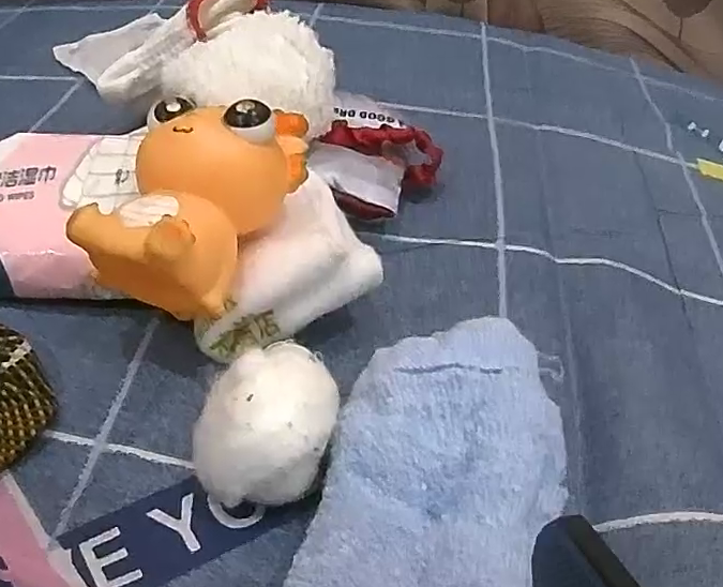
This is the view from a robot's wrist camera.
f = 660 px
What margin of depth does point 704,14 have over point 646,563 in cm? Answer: 27.5
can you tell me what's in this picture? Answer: an orange big-eyed toy sits among a pink pack of wipes, fluffy white things and a light blue cloth, all on blue fabric with white lines.
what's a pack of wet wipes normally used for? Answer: it's used for wiping hands, faces or surfaces clean.
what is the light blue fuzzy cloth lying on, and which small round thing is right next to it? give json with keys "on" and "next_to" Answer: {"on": "blue fabric with white lines", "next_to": "white fuzzy ball"}
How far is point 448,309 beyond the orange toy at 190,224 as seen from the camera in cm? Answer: 6.3
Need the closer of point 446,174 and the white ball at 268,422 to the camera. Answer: white ball at 268,422
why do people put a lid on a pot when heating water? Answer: the lid keeps heat in so the water boils faster.
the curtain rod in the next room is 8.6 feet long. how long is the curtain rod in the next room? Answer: 8.6 feet
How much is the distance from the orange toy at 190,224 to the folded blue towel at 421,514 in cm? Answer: 10.1
